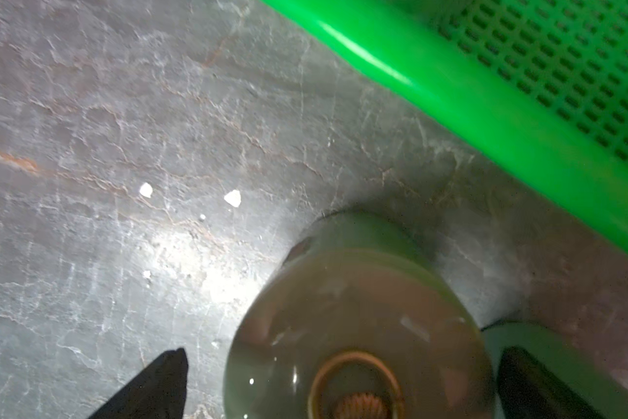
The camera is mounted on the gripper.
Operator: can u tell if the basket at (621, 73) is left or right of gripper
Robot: The basket at (621, 73)? right.
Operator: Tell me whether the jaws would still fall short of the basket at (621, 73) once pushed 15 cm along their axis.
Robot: No.
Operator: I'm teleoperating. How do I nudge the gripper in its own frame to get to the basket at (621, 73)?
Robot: Move the gripper 14.0 cm to the right, 6.1 cm up and 10.7 cm forward.
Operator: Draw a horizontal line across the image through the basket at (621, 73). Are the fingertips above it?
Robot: No.
